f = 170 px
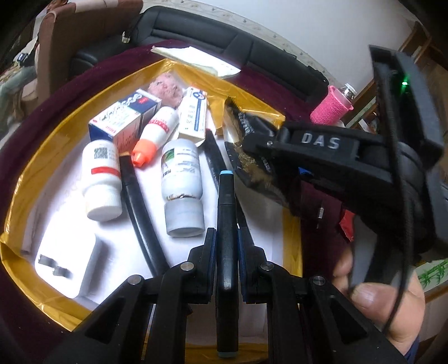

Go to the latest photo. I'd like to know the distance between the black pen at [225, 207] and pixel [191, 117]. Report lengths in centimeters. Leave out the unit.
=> 11.9
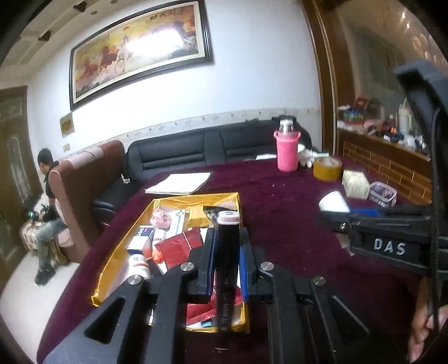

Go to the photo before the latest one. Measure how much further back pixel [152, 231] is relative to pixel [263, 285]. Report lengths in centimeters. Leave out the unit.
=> 4.2
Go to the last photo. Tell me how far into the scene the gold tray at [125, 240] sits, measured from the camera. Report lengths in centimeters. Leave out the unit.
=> 28.1
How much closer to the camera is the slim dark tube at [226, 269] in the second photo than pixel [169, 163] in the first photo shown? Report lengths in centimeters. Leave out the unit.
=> 3.1
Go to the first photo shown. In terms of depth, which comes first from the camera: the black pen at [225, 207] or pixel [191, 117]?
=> black pen at [225, 207]
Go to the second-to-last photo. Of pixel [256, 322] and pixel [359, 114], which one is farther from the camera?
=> pixel [359, 114]
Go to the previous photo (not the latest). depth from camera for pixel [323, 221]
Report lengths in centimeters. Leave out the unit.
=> 22.9
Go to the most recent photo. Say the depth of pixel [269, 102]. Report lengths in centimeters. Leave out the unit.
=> 156.4
